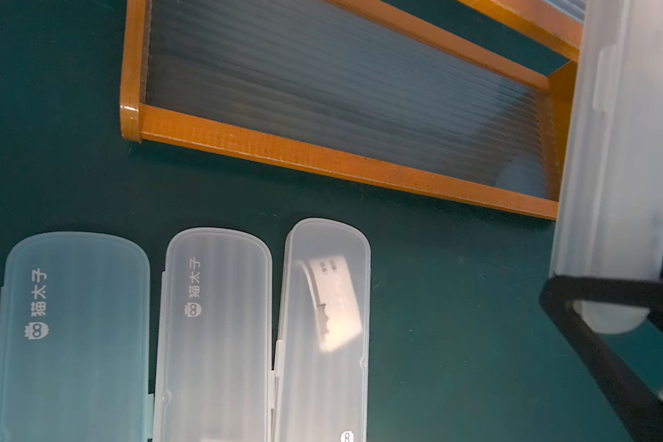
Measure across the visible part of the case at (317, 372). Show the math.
Real span ≈ 7.4 cm
Edge pixels: (274, 372), (367, 374)
Apparent span = √((367 - 274)² + (374 - 372)²) = 93 px
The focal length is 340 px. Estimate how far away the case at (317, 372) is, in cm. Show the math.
Depth = focal length × real span / apparent span = 340 × 7.4 / 93 = 27.1 cm
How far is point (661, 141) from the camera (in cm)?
15.9
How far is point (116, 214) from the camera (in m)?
0.231
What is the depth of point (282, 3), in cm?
30.6
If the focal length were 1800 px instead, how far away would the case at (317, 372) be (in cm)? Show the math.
Depth = focal length × real span / apparent span = 1800 × 7.4 / 93 = 143.2 cm
